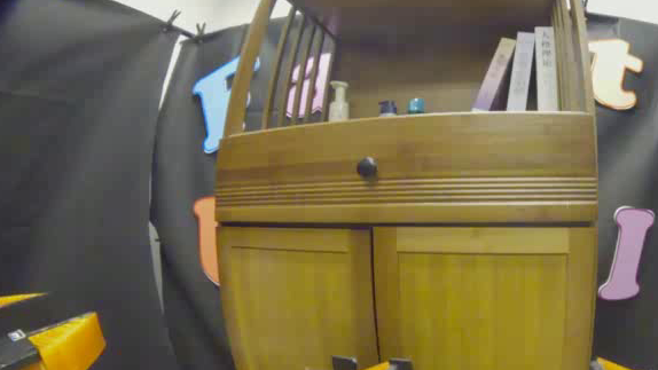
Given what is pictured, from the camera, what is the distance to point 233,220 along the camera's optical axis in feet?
1.82

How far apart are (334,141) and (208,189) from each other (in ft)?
2.31

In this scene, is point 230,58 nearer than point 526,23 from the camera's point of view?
No

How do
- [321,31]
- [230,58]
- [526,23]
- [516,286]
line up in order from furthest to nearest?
[230,58] > [321,31] > [526,23] > [516,286]

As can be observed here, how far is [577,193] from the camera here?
34.4cm

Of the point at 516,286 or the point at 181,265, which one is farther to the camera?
the point at 181,265

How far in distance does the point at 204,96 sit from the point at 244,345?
892 millimetres

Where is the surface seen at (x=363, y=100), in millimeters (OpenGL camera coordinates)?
(77, 244, -923)

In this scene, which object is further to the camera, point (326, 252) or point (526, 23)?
point (526, 23)

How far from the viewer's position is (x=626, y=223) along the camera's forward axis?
0.74 metres

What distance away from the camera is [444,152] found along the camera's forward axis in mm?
425

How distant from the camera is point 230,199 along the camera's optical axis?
560 millimetres

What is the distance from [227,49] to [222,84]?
0.17 meters

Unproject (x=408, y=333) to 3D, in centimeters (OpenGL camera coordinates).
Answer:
(9.0, -21.5, -42.7)

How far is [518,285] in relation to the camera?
1.201 ft

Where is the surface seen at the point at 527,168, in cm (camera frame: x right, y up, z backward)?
(22.6, 2.5, -37.6)

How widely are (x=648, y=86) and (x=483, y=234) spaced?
0.94m

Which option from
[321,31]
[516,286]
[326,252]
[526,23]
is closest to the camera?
[516,286]

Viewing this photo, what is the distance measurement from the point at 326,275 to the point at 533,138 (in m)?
0.34

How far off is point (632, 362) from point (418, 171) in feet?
3.20

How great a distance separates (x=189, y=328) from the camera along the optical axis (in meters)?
1.05

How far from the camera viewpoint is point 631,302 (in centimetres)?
70.4

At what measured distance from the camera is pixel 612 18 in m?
0.84
